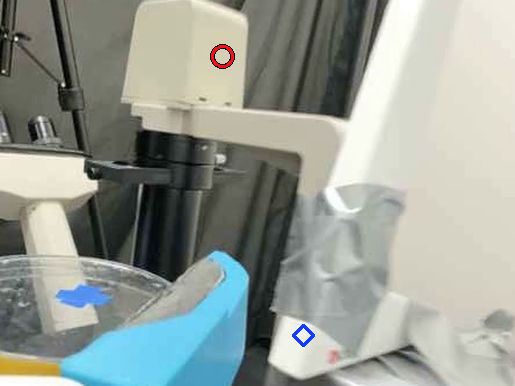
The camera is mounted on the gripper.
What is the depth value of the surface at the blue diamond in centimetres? 23.0 cm
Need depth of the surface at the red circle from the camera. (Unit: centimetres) 33.5 cm
